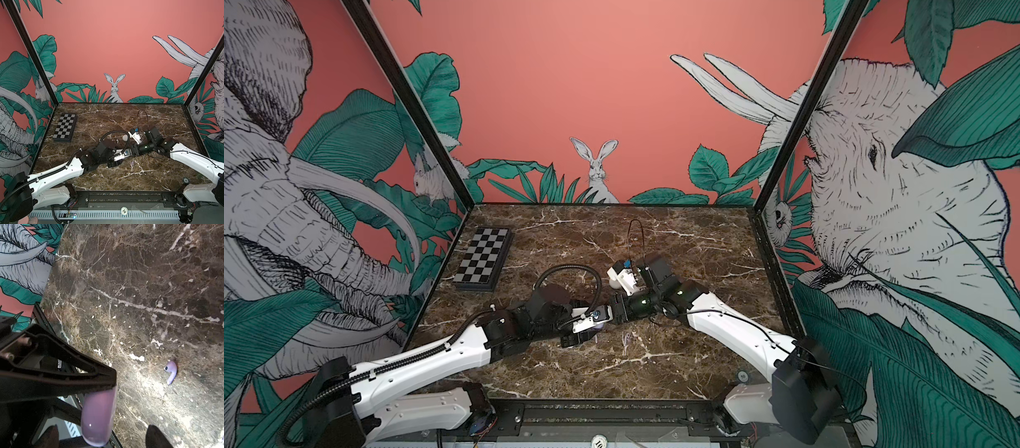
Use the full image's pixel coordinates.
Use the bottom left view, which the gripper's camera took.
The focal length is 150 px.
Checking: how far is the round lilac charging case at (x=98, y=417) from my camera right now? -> roughly 99mm
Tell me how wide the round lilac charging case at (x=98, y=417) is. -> roughly 21mm
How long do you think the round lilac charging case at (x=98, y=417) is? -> roughly 36mm
